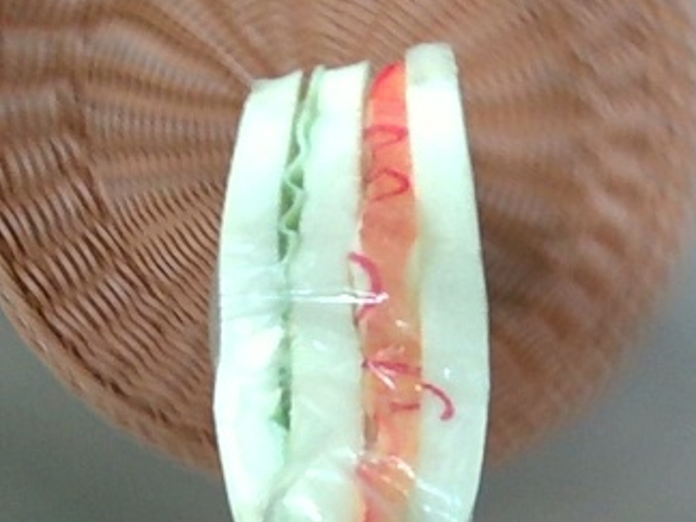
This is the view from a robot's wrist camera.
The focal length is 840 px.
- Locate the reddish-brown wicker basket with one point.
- x=149, y=63
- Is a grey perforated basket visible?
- No.
